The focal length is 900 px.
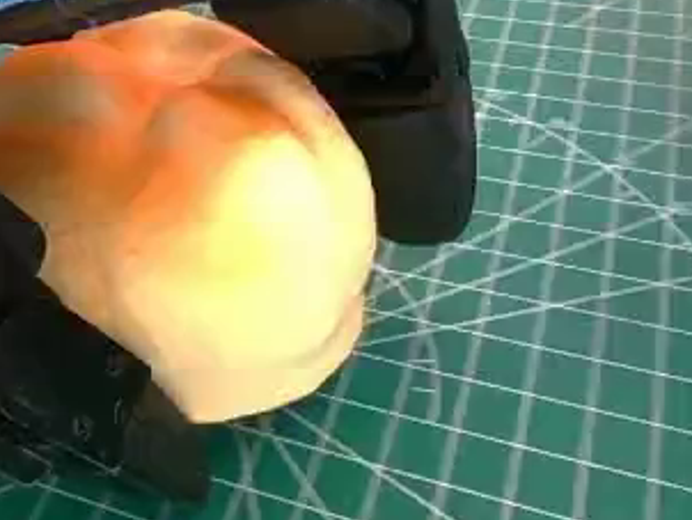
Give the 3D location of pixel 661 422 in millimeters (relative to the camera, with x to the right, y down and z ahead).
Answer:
(47, 24, 145)

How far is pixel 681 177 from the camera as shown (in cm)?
18.1

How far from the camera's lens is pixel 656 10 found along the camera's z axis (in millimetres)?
221

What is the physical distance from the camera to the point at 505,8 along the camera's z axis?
22.4cm

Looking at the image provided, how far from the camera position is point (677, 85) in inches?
7.90

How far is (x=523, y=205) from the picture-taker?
177 mm

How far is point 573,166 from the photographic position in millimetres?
184

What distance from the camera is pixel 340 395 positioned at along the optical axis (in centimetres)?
15.0

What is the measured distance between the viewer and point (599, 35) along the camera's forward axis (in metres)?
0.215

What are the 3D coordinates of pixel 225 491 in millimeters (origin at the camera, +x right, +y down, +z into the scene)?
(-18, 35, 139)

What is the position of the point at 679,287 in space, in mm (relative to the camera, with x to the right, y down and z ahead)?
(56, 4, 162)

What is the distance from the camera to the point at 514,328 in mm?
158
